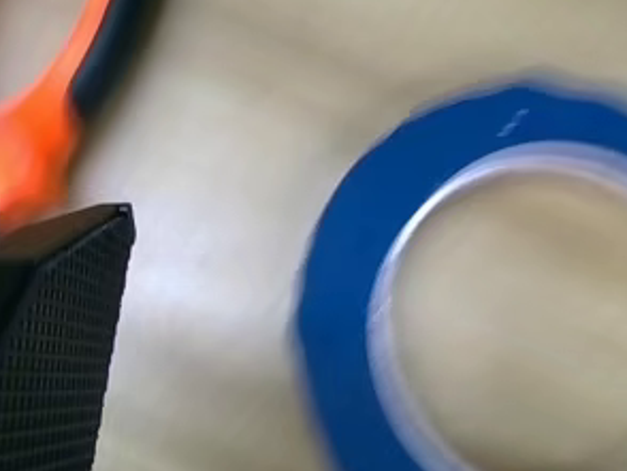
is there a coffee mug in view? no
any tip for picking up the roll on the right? pinch one side of the ring
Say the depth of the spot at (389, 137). 21 cm
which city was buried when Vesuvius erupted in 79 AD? Pompeii was buried by the eruption, along with nearby Herculaneum.
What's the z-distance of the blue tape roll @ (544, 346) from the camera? 20 cm
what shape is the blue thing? a round ring
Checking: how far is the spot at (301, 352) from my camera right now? 20 cm
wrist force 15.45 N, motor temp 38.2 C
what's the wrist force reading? 15.45 N
